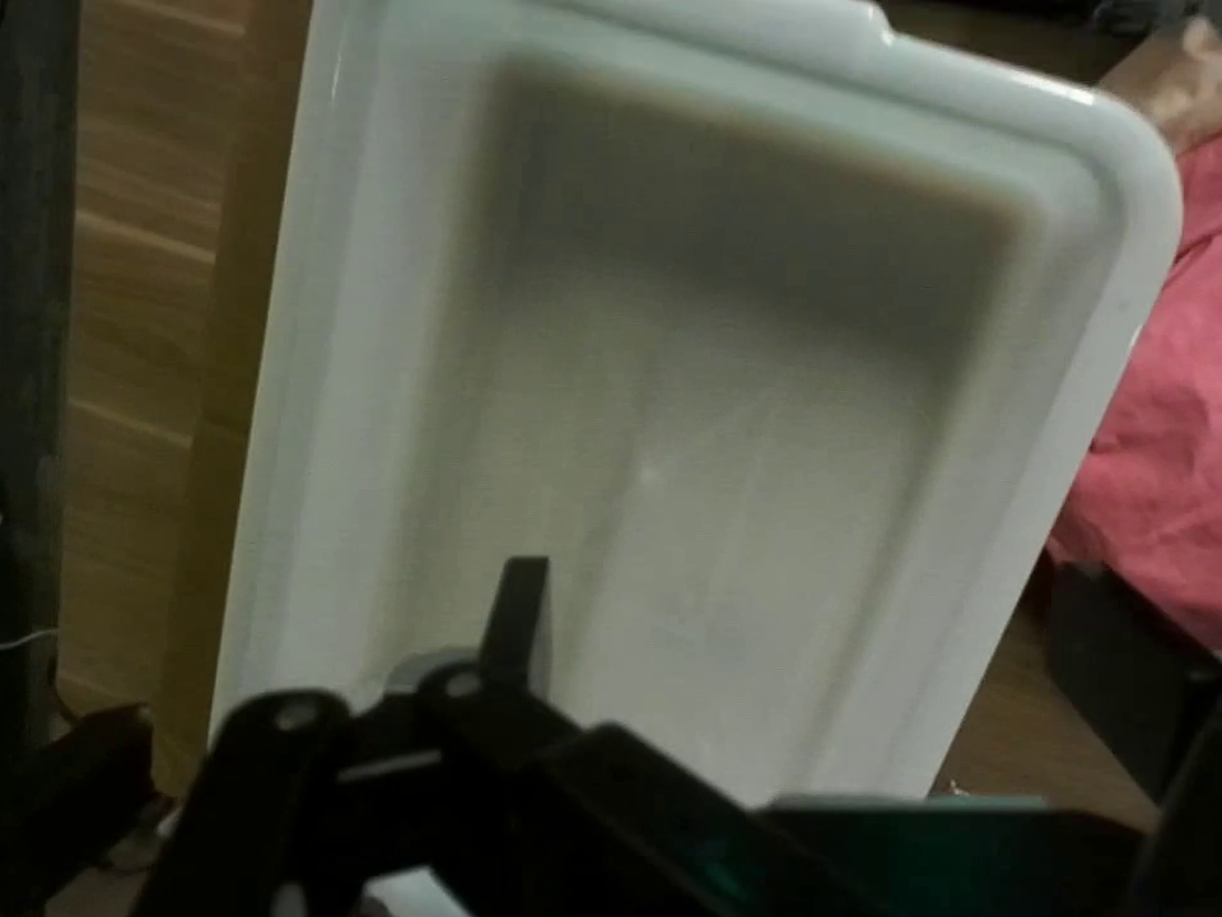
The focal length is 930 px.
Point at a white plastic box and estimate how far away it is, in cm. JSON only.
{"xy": [728, 252], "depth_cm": 37.9}
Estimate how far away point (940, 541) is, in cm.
36.4
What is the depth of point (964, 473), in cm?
35.4
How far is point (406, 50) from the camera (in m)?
0.327
